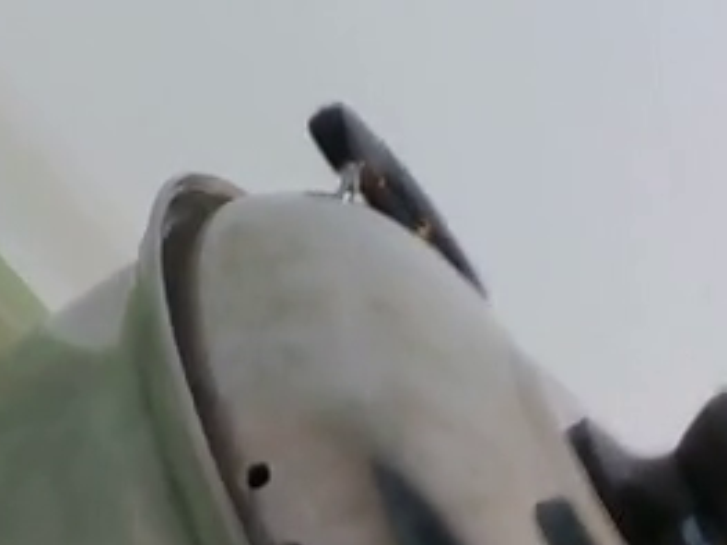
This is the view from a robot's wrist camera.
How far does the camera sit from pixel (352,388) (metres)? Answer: 0.308 m
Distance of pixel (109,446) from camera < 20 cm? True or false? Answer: False
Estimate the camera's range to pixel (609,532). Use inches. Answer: 12.8 in
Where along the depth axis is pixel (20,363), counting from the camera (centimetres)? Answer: 33.5 cm
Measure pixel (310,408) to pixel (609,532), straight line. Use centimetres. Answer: 6.6 cm
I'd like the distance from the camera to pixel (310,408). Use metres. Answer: 0.302 m
